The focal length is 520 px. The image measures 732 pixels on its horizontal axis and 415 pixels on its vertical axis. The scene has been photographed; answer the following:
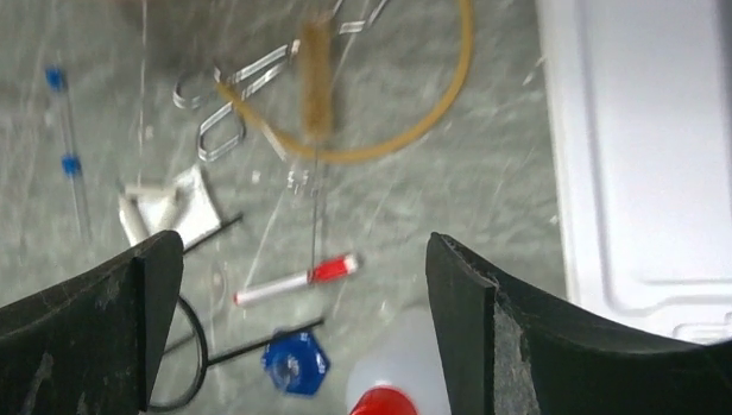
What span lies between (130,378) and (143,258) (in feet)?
0.085

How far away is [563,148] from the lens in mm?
334

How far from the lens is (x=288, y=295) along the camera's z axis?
41.3 centimetres

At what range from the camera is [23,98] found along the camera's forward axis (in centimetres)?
47.4

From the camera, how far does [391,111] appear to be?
0.374m

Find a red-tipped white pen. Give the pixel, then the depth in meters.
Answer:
(297, 282), 0.403 meters

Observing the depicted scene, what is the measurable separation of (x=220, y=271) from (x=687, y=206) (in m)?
0.334

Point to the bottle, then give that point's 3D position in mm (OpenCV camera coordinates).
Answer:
(395,409), at (13, 97, 257)

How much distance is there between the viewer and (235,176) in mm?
416

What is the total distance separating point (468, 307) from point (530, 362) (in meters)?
0.030

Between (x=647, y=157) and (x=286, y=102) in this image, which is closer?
(x=647, y=157)

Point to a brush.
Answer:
[315,62]

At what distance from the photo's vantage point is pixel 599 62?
0.320 m

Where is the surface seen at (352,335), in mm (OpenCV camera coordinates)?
(-11, 98, 401)

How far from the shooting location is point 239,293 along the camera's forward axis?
1.392 ft

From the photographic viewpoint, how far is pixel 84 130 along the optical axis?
0.456 m

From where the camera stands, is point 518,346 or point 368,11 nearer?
point 518,346

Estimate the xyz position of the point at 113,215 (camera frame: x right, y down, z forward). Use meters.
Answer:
(-0.232, 0.008, 0.455)

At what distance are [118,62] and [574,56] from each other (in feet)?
1.216

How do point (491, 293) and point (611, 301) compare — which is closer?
point (491, 293)
